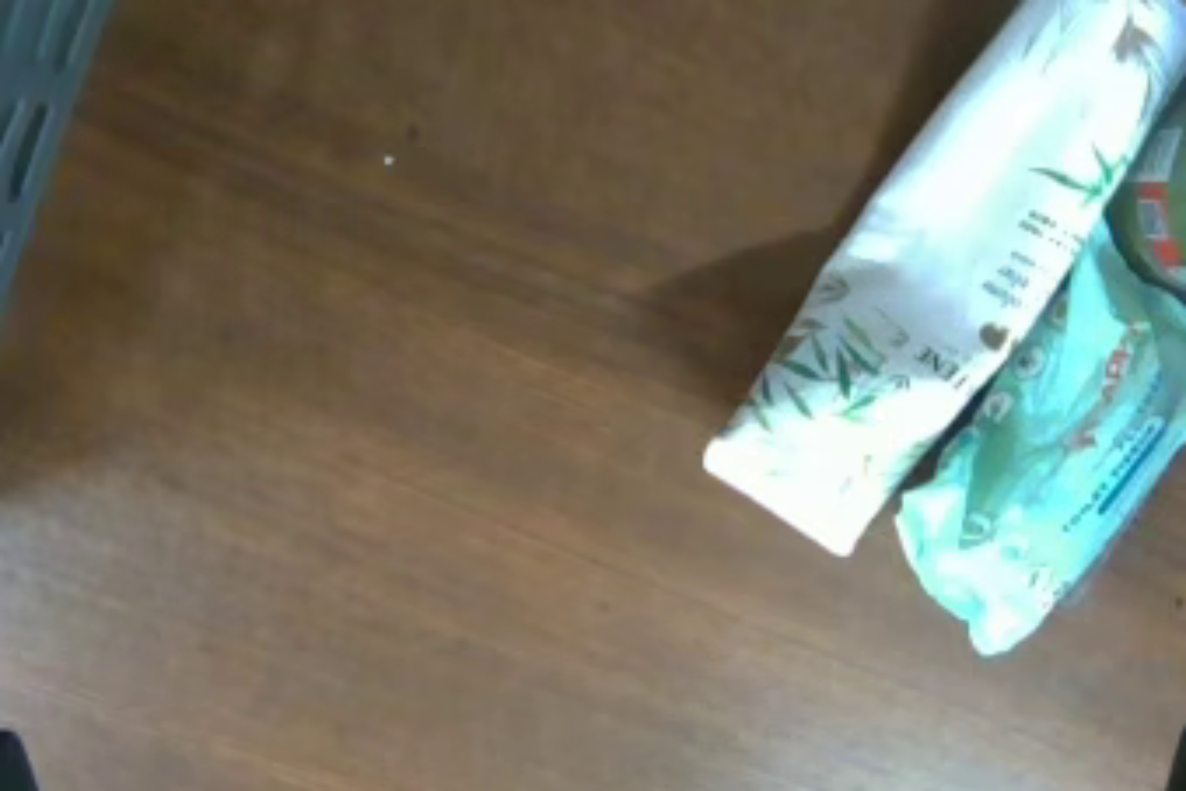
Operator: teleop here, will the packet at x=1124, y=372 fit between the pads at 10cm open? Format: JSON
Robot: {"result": true}
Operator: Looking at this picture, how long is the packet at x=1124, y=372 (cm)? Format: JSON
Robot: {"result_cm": 11.9}
